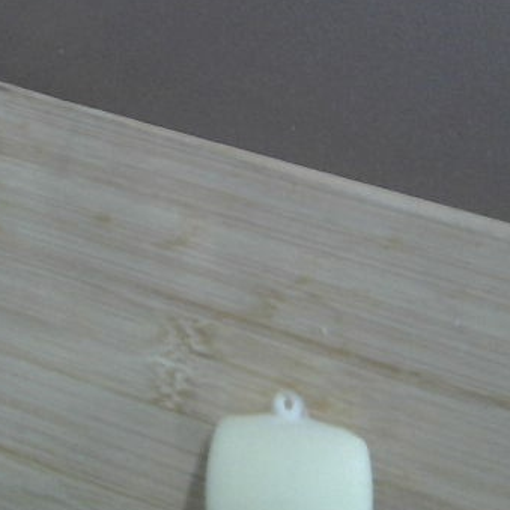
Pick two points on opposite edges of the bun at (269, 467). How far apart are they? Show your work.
Real size ~ 3.4 cm
Edges: (206, 467), (370, 467)
Size in pixels = 370 - 206 = 164 px
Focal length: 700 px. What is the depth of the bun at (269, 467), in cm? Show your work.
Depth = focal length * real size / size in pixels = 700 * 3.4 / 164 = 14.5 cm
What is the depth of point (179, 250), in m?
0.165
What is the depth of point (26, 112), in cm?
17.2
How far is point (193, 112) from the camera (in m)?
0.185
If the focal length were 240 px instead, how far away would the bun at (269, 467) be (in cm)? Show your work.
Depth = focal length * real size / size in pixels = 240 * 3.4 / 164 = 5.0 cm
